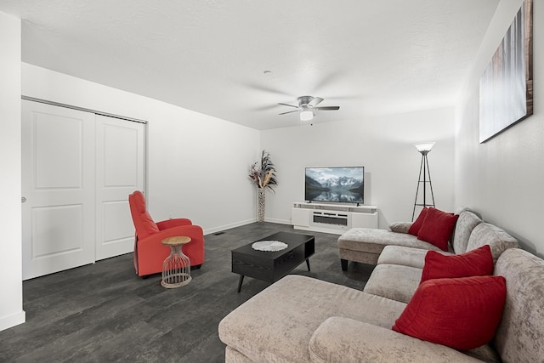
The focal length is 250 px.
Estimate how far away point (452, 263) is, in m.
1.270
